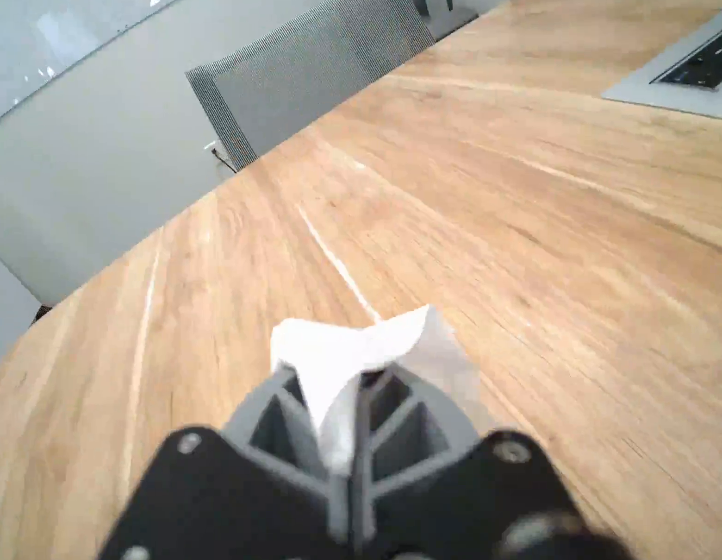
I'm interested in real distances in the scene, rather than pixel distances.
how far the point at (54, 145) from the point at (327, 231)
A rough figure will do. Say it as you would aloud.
Two hundred thirty-two centimetres.
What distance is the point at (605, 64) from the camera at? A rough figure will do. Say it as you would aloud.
Forty-one centimetres.
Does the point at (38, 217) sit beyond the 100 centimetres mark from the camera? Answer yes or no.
Yes.
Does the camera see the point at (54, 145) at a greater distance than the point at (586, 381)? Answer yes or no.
Yes.
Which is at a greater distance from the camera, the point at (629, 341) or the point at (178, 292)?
The point at (178, 292).
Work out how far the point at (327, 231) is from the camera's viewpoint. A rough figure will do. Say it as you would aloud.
Forty-one centimetres.
